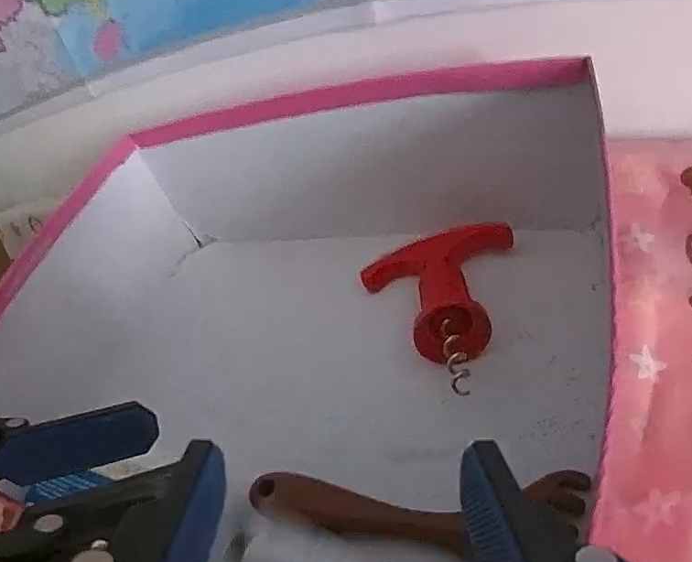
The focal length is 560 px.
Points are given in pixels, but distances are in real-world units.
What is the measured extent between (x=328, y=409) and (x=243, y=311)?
101mm

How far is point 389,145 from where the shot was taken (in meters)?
0.293

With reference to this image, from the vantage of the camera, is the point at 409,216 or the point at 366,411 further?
the point at 409,216

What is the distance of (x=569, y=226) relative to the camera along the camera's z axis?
28.9 cm

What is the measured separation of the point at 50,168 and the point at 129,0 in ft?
0.726

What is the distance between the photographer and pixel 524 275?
282 mm

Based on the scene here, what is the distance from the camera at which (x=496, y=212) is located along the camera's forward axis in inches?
11.83

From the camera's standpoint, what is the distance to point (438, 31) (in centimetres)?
27.5

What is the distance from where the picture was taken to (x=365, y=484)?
22.8 cm

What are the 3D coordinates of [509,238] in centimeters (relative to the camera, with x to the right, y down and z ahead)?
(8.7, -2.3, 29.1)

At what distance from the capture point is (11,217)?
505 millimetres

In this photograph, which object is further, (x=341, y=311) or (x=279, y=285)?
(x=279, y=285)

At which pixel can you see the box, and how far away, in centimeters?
(362, 91), 27.5 centimeters

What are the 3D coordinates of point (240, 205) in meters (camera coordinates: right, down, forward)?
(-0.069, -0.050, 0.365)

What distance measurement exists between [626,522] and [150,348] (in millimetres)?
287

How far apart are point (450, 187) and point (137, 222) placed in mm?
205

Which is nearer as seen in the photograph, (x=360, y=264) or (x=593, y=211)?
(x=593, y=211)

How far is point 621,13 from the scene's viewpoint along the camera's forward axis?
0.752ft
